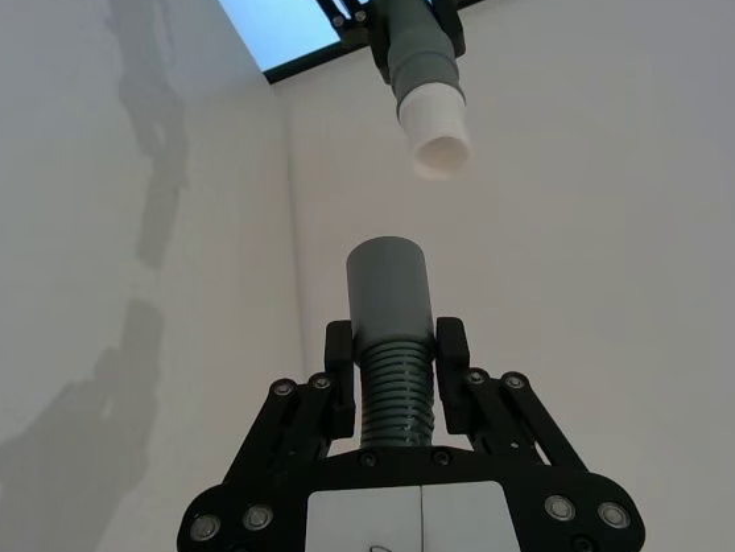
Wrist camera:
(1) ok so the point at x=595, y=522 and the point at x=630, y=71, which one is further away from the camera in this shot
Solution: The point at x=630, y=71.
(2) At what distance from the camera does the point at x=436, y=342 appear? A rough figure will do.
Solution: Approximately 170 millimeters.
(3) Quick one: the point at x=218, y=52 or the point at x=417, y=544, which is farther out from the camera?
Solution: The point at x=218, y=52.
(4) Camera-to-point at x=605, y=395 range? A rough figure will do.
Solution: Approximately 543 millimeters.
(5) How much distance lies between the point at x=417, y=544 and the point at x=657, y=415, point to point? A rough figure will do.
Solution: Approximately 522 millimeters.
